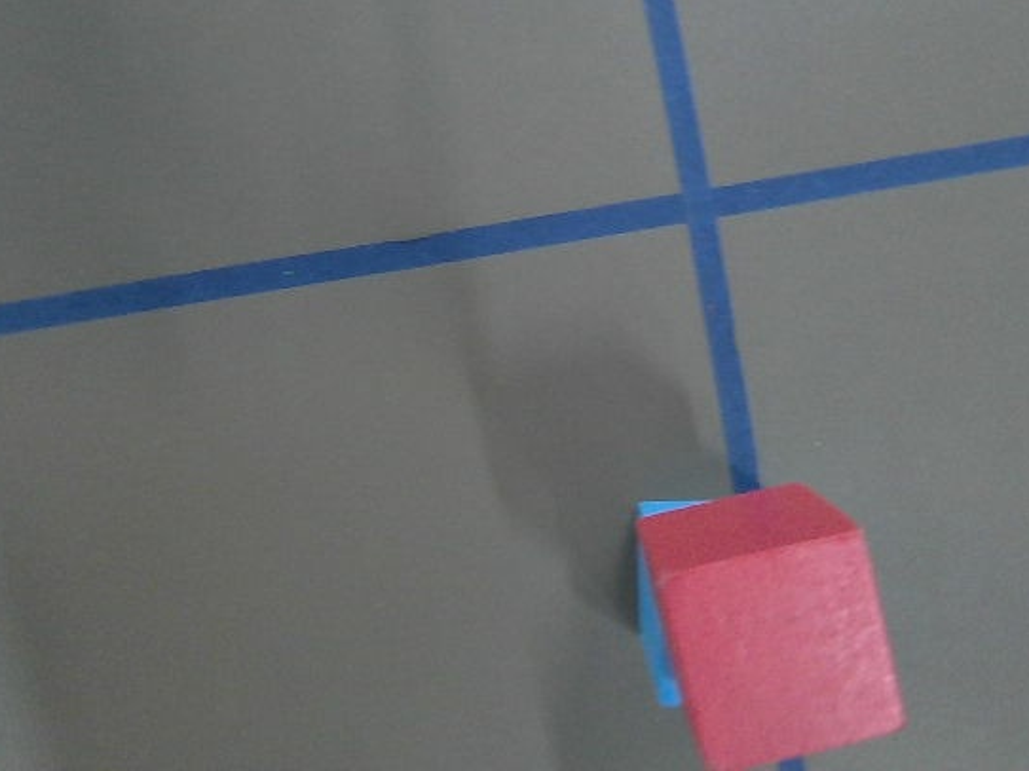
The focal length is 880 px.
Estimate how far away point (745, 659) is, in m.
0.202
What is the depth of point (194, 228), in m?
0.260
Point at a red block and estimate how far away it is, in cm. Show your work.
Position in the image: (762, 576)
Edge pixels: (671, 650), (877, 598)
Apparent span = sqrt((877 - 671)^2 + (650 - 598)^2) = 212 px
Real span: about 4.9 cm
Distance = focal length * real span / apparent span = 880 * 4.9 / 212 = 20.3 cm
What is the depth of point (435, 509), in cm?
27.0
